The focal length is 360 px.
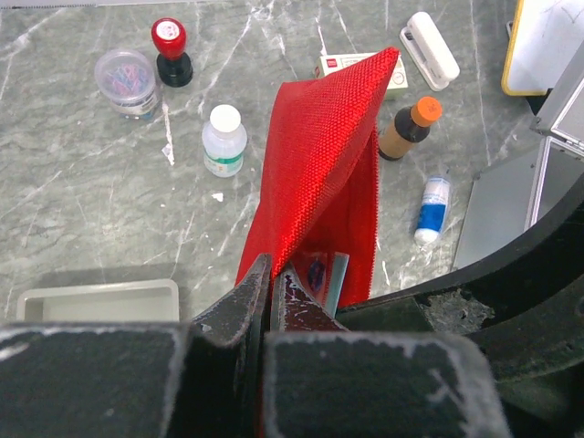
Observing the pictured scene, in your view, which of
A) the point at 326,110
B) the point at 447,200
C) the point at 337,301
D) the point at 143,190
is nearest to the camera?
the point at 326,110

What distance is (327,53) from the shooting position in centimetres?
49.2

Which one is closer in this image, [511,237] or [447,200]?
[511,237]

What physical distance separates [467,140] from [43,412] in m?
0.564

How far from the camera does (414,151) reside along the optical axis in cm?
48.5

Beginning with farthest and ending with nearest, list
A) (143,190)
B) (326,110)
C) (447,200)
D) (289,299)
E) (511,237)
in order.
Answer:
(447,200) → (143,190) → (511,237) → (326,110) → (289,299)

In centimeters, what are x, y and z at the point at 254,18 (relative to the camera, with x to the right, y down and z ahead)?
(-5.0, -27.5, 48.1)

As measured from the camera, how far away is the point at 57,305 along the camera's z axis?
363 millimetres

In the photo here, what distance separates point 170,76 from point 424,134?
1.008 ft

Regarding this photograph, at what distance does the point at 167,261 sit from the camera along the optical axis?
0.394 metres

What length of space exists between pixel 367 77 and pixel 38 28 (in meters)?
0.483

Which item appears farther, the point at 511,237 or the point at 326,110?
the point at 511,237

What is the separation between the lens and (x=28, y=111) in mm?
399

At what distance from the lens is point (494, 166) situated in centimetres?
45.8

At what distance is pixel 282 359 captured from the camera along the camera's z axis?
1.38 inches

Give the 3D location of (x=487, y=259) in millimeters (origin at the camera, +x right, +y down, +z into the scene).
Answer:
(73, 14, 132)

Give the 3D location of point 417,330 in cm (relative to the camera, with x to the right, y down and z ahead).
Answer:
(5.2, 4.5, 14.6)

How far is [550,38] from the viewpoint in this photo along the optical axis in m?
0.488

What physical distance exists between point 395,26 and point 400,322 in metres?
0.513

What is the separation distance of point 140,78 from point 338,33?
0.928 feet

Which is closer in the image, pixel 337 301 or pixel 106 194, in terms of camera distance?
pixel 337 301

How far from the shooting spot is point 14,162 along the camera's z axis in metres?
0.385

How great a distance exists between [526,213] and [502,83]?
0.237 meters
